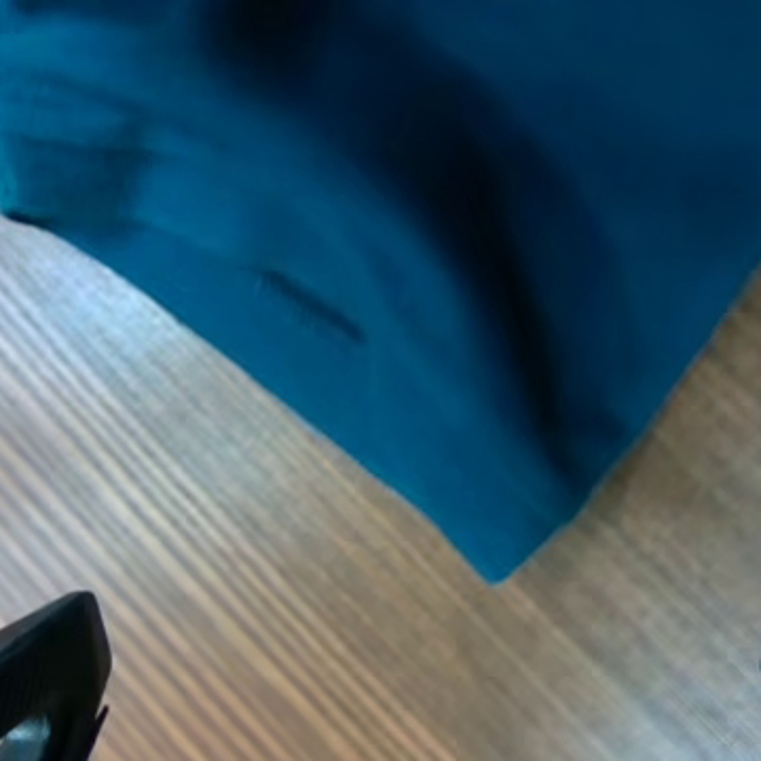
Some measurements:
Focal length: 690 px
the blue cloth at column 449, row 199 camera distance	5.2 inches.
vertical aim offset for the blue cloth, gripper frame	1.9 inches up.
